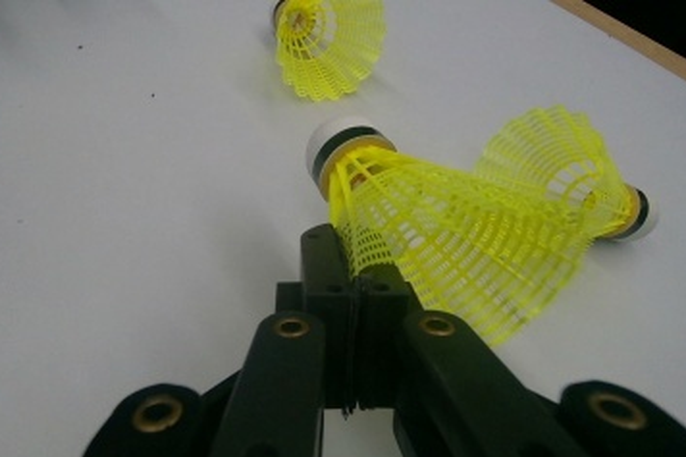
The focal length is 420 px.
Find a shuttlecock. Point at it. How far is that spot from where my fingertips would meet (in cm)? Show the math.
Where the fingertips would meet: pixel (334, 255), depth: about 11.2 cm
Shuttlecock: pixel (328, 31), depth: about 25.3 cm
Forward = object depth - fingertip depth = 25.3 - 11.2 = 14.1 cm
Right of the fingertips: about 0.7 cm
Down from the fingertips: about -12.7 cm
Distance = sqrt(forward^2 + right^2 + down^2) = sqrt(14.1^2 + 0.7^2 + (-12.7)^2) = 19.0 cm
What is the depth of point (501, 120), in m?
0.253
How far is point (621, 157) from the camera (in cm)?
24.7
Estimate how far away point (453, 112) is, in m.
0.251
